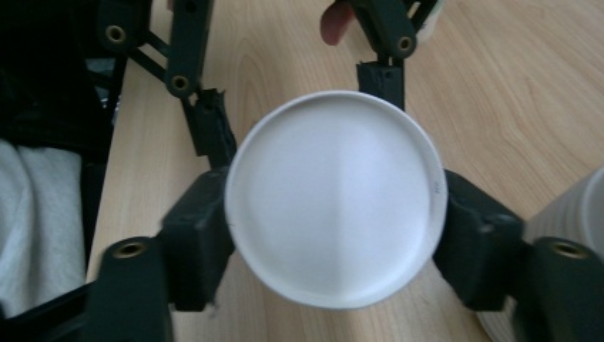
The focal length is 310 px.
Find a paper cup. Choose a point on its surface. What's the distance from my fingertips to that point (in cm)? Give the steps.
Where the fingertips would meet: pixel (325, 188), depth ≈ 11.2 cm
Paper cup: pixel (336, 193), depth ≈ 8.0 cm
Forward = object depth − fingertip depth = 8.0 − 11.2 = -3.2 cm
Right of the fingertips ≈ 0.0 cm
Down from the fingertips ≈ -0.1 cm
Total distance = √(forward² + right² + down²) = √((-3.2)² + 0.0² + (-0.1)²) = 3.2 cm
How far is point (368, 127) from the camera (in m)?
0.08
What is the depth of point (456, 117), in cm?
23.8
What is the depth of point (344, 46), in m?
0.30
